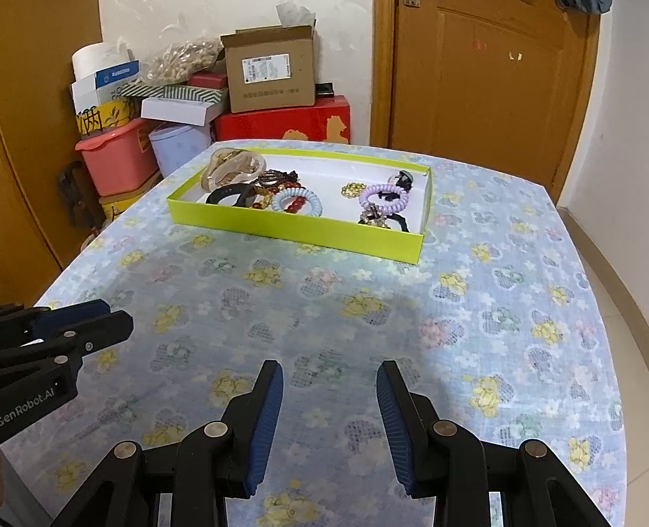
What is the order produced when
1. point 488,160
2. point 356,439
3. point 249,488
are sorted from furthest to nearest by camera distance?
point 488,160, point 356,439, point 249,488

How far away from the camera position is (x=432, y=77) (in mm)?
850

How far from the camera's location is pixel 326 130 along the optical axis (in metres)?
0.87

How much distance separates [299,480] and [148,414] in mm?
111

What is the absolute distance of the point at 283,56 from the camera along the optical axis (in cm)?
71.8

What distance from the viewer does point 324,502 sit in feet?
0.43

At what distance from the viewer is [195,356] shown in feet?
0.67

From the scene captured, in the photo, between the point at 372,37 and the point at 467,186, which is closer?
the point at 467,186

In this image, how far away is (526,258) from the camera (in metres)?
0.28

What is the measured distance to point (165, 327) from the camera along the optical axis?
0.737 ft

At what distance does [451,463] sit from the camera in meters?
0.06

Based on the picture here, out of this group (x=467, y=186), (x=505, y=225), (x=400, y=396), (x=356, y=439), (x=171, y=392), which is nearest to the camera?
(x=400, y=396)

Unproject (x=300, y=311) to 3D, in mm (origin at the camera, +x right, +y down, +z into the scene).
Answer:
(-19, 37, 235)

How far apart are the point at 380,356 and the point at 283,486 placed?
4.24 inches

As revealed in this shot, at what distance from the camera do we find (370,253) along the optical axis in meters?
0.28

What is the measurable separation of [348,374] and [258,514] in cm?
10.7

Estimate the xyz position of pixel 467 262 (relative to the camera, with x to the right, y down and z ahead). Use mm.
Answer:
(135, -3, 272)

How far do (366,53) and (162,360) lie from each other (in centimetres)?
102.6

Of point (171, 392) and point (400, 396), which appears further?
point (171, 392)

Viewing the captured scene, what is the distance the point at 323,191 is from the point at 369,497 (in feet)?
1.05

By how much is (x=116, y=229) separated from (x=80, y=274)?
0.281 feet

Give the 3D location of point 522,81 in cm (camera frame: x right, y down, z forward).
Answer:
(70.8, -68.5, 81.6)

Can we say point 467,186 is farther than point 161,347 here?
Yes
